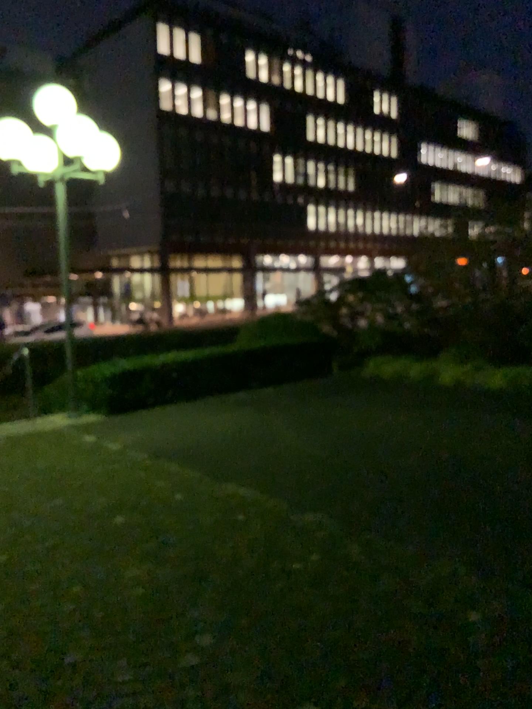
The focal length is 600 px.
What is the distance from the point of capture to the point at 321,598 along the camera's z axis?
9.99ft

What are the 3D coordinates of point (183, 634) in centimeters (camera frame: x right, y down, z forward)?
(-37, 132, 275)

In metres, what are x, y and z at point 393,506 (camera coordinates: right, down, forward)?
(0.92, 1.14, 4.28)

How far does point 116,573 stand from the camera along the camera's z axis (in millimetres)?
3373

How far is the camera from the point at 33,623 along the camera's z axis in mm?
2895

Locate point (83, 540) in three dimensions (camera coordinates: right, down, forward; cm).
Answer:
(-116, 124, 385)

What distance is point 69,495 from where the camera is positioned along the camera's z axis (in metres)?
4.73

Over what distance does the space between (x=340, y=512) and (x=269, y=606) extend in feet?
4.42

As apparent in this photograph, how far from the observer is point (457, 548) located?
359 centimetres

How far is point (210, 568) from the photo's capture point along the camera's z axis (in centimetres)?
342

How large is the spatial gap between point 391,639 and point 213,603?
89 cm

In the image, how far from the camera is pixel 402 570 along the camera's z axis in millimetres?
3314

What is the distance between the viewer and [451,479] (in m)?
4.82

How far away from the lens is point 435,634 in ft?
8.83
